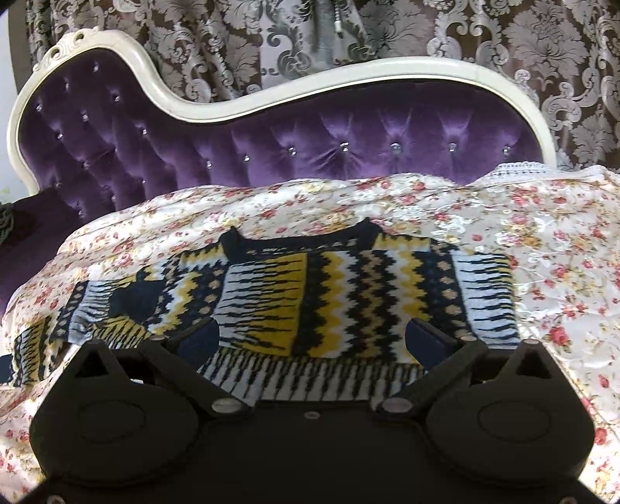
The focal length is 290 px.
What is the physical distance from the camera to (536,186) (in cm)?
34.5

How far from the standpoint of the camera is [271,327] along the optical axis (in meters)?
0.228

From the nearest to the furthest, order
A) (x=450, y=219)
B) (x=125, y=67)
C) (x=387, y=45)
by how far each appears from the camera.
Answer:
(x=450, y=219)
(x=387, y=45)
(x=125, y=67)

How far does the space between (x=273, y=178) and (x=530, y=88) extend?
1.650 ft

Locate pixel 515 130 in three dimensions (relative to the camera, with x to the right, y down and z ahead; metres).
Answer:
(0.328, -0.199, 0.355)

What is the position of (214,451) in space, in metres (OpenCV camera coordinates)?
(-0.018, 0.037, 0.042)

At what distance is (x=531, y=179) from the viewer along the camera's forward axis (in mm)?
357

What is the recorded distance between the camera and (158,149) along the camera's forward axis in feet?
1.758

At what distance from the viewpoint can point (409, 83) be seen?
0.380 meters

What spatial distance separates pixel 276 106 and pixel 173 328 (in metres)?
0.405

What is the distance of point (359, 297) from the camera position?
23.6 centimetres

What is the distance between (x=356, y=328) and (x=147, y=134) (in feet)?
1.959

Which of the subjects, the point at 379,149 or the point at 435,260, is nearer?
the point at 435,260

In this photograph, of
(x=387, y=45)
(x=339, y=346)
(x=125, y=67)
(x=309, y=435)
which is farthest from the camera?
(x=125, y=67)

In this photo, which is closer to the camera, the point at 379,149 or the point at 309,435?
the point at 309,435

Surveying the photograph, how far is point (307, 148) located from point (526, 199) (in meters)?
0.358

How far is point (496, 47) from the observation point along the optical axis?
313mm

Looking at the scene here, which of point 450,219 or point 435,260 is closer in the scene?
point 435,260

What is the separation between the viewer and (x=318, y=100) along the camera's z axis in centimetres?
43.3

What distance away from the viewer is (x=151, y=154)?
0.539 meters

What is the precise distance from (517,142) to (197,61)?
609 mm

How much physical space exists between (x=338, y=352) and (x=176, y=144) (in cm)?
54.2

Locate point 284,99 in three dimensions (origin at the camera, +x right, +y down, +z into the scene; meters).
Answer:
(-0.050, -0.270, 0.457)
